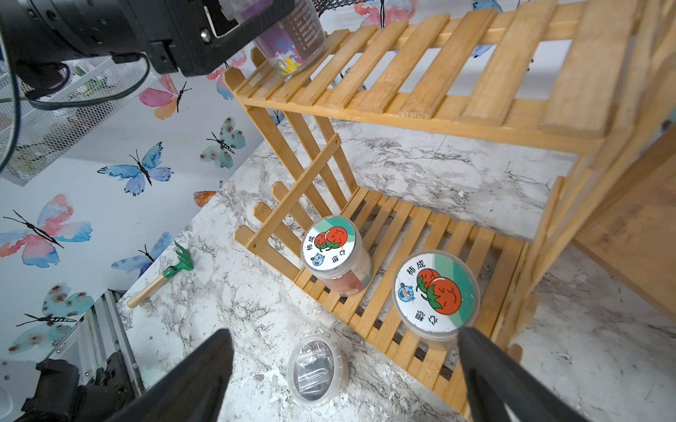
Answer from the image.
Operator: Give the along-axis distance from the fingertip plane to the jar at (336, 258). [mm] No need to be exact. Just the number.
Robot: 180
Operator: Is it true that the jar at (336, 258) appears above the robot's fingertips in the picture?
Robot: yes
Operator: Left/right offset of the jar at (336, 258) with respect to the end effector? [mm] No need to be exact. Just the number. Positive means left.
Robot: 6
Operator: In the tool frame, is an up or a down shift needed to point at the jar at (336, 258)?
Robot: down
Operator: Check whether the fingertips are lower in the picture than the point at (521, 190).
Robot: yes
